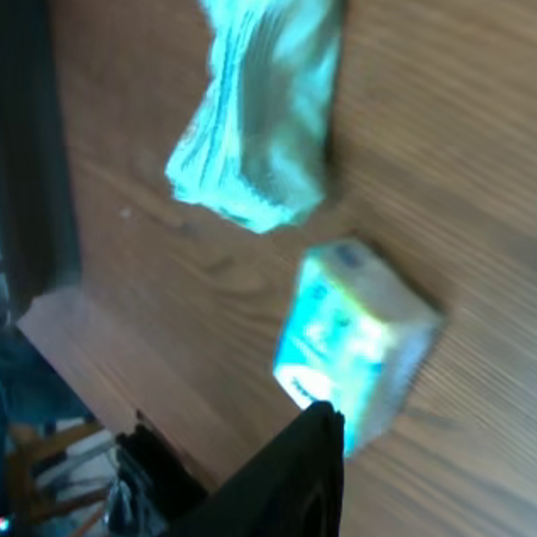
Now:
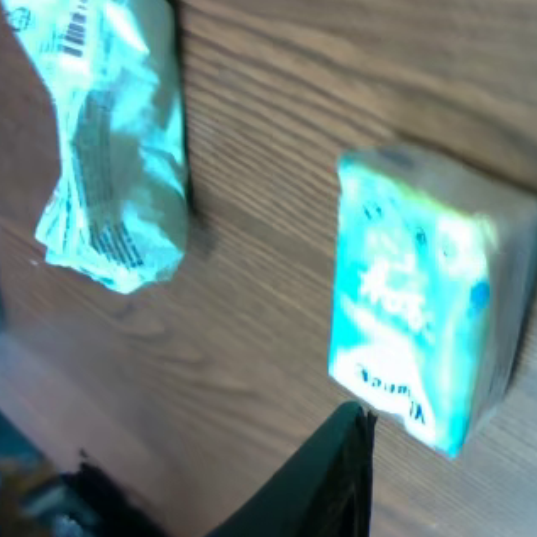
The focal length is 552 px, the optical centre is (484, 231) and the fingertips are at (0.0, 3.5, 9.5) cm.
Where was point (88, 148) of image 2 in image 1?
[252, 73]
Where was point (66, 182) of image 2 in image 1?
[218, 108]
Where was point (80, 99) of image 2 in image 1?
[254, 20]
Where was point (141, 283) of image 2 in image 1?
[276, 224]
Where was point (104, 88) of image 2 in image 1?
[276, 13]
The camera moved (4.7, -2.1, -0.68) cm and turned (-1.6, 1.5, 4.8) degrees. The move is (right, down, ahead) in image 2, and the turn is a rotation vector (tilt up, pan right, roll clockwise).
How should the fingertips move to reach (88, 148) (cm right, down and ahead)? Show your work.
Match in image 1: (252, 73)
Lens distortion: small
Corrected for the turn = (252, 73) rotated by (1.6, -1.5, -4.8) degrees = (219, 75)
Shift in x = 219 - 88 = 131 px
Pixels from centre = 219 - 484 = -265 px
Depth = (focal length × move right - pixels from centre × move ahead) / shift = (552 × 4.7 - (-265) × (-0.68)) / 131 = (2594.4 - 180.2) / 131 = 2414.2 / 131 = 18.4 cm
Right of the camera ≈ -13.4 cm
Down from the camera ≈ -2.8 cm
From the fingertips = (right, down, depth) - fingertips = (-13.4, -2.8, 18.4) - (0.0, 3.5, 9.5) = (-13.4, -6.3, 8.9) cm
Between the fingers? no
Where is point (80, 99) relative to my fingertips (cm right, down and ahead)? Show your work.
Match in image 1: (254, 20)
Lens distortion: small
Corrected for the turn = (254, 20) rotated by (1.6, -1.5, -4.8) degrees = (216, 21)
Shift in x = 216 - 80 = 136 px
Pixels from centre = 216 - 484 = -268 px
Depth = (focal length × move right - pixels from centre × move ahead) / shift = (552 × 4.7 - (-268) × (-0.68)) / 136 = (2594.4 - 182.24) / 136 = 2412.16 / 136 = 17.7 cm
Right of the camera ≈ -13.1 cm
Down from the camera ≈ -4.3 cm
From the fingertips = (right, down, depth) - fingertips = (-13.1, -4.3, 17.7) - (0.0, 3.5, 9.5) = (-13.1, -7.8, 8.2) cm
Between the fingers? no
